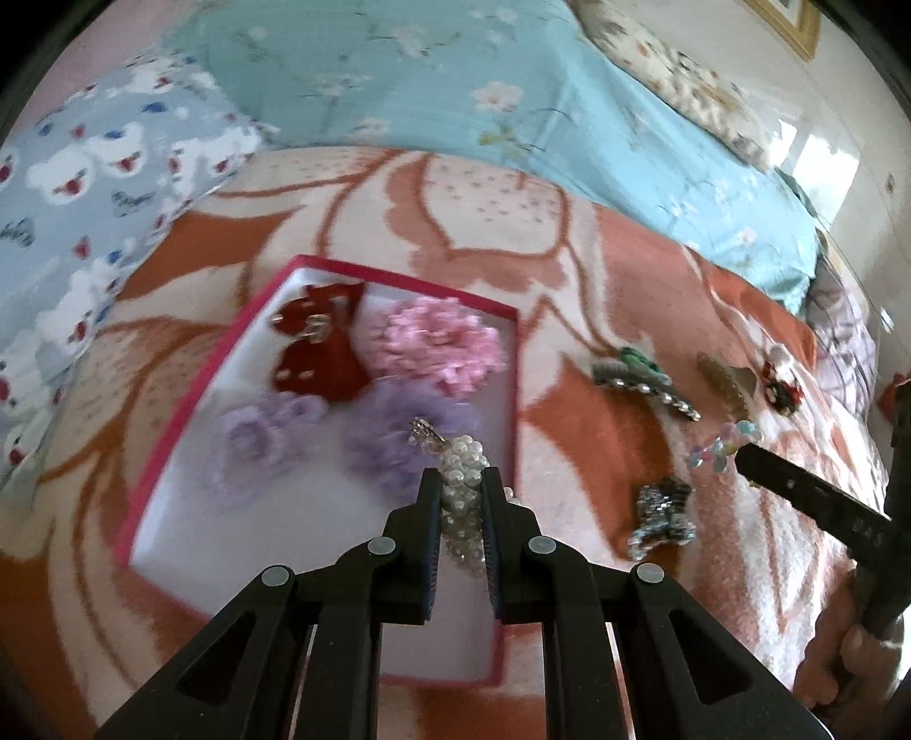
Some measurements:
(1) Looking at the picture, what's the actual width of the pink flower?
Solution: 95 mm
(2) For my depth test, please say which of the silver sparkly clip and the red-rimmed white box is the farther object.
Solution: The silver sparkly clip
(3) what is distance of the red bow to the camera
Solution: 236 mm
(4) How far back from the lens is the pink flower?
Solution: 248 mm
